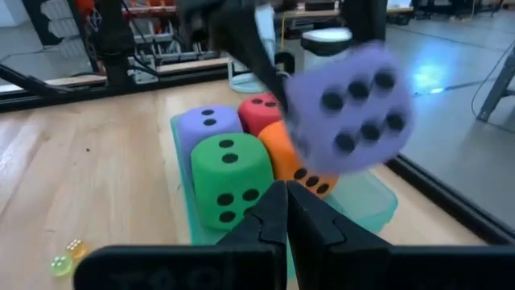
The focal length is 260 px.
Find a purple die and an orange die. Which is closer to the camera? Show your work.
Purple die: pixel (349, 115), depth ≈ 17.6 cm
Orange die: pixel (288, 170), depth ≈ 27.4 cm
Compare the depths: 17.6 < 27.4
Answer: purple die
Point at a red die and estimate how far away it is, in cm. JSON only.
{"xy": [258, 109], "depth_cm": 34.9}
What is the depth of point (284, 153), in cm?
27.3
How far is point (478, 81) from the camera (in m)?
2.721
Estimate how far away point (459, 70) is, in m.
2.978
